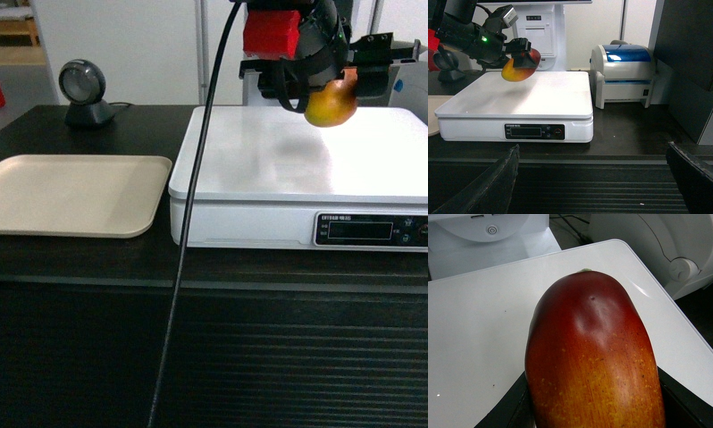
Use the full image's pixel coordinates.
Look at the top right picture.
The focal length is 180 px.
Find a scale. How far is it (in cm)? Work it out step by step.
Position in the image: (526, 96)
Edges: (442, 105), (592, 107)
Size in the image = √((592 − 442)² + (107 − 105)²) = 150 px
Actual size ≈ 35.6 cm
Distance = focal length × actual size / size in the image = 180 × 35.6 / 150 = 42.7 cm
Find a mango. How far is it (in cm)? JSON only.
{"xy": [518, 71], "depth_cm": 38.6}
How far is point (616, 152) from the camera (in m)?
0.406
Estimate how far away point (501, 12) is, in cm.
34.7
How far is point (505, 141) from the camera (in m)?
0.434
